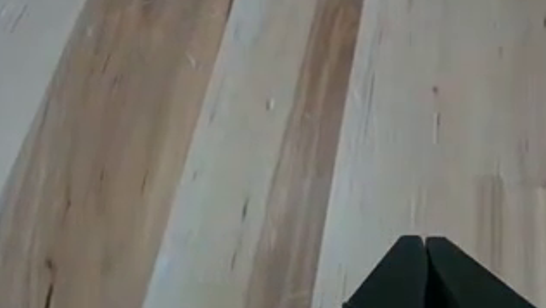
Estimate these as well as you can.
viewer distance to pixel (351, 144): 18 centimeters
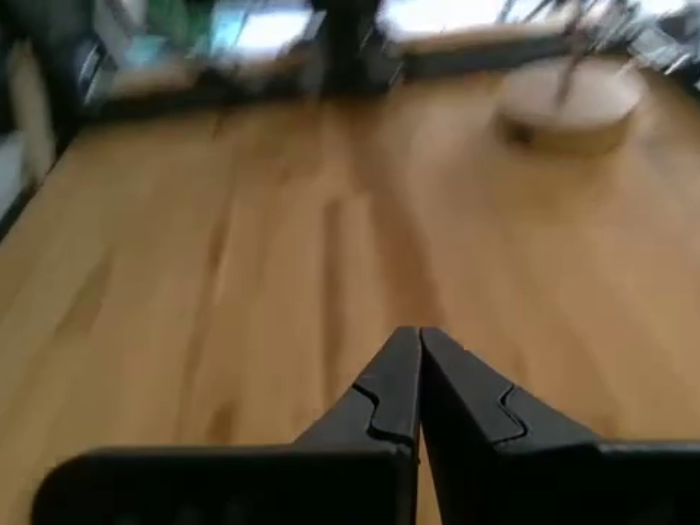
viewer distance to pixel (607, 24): 63 centimeters
